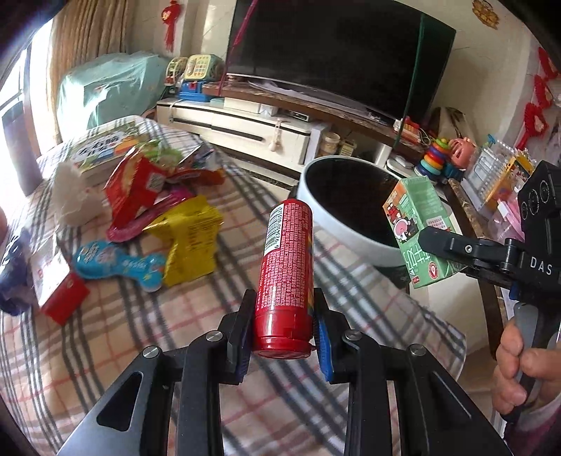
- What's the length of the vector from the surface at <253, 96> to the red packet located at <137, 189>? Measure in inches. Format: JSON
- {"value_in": 40.7}
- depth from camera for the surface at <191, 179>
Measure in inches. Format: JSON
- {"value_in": 9.5}
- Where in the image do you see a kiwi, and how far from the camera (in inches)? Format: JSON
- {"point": null, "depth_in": null}
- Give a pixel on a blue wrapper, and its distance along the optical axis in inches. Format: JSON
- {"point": [119, 263], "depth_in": 6.2}
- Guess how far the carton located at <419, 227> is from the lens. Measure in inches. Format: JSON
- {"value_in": 5.3}
